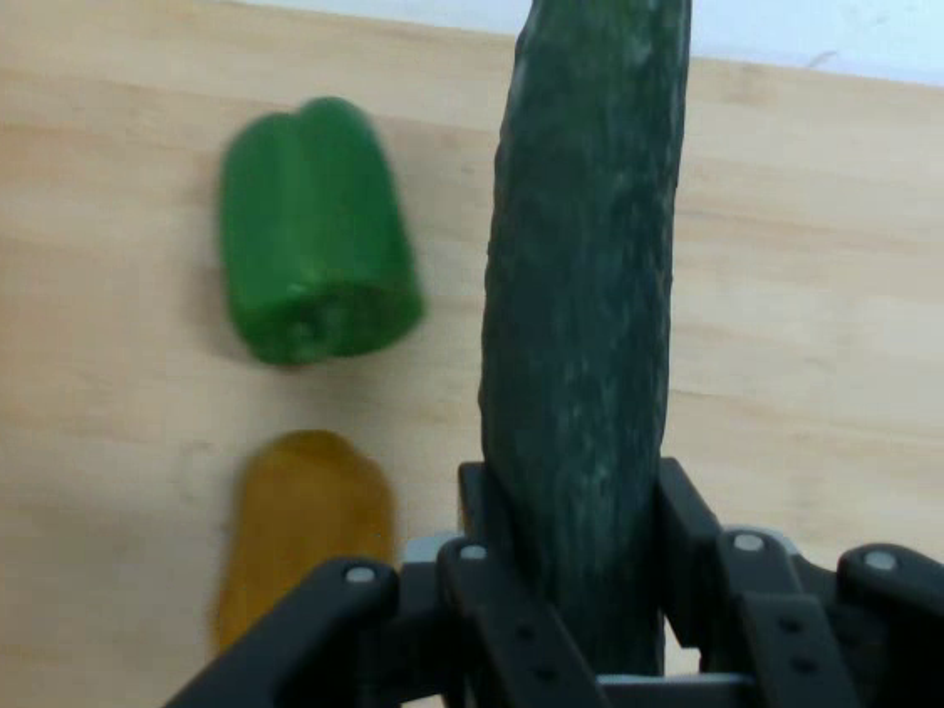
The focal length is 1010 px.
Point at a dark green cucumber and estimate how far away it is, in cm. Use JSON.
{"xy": [572, 398], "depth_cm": 16.9}
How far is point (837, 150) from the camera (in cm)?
39.2
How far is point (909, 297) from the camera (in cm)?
37.4
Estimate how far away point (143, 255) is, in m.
0.38
